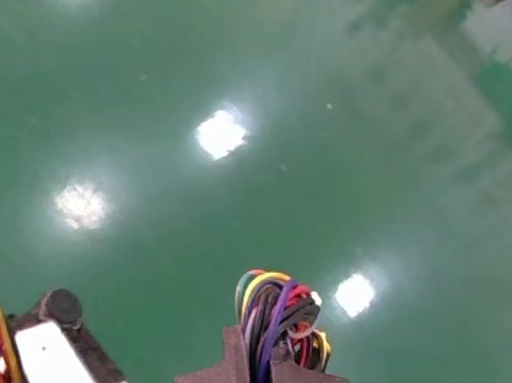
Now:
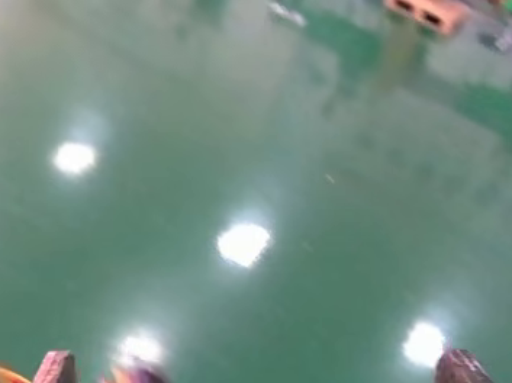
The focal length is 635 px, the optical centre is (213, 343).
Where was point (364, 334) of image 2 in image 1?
[304, 271]
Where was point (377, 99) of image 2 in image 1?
[404, 38]
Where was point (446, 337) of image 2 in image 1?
[376, 296]
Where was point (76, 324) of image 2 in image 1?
[27, 163]
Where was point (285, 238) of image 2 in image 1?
[262, 149]
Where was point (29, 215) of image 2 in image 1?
[10, 25]
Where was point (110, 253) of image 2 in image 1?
[84, 99]
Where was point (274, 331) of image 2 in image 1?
[221, 239]
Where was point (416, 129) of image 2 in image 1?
[429, 85]
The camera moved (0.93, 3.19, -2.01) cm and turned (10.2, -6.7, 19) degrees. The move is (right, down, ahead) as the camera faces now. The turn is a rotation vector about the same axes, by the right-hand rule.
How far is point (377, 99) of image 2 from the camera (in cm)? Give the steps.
In image 1: (404, 38)
Lens distortion: small
Without the rotation = (404, 38) rotated by (-10.2, 6.7, -19) degrees = (380, 104)
Disparity in y = 104 - 99 = 5 px, too small to triangulate
Depth ~ 354.8 cm
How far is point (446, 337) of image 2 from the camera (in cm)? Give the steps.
In image 1: (376, 296)
Lens distortion: small
Without the rotation = (376, 296) rotated by (-10.2, 6.7, -19) degrees = (449, 343)
Disparity in y = 343 - 337 = 6 px, too small to triangulate
Depth ~ 217.1 cm
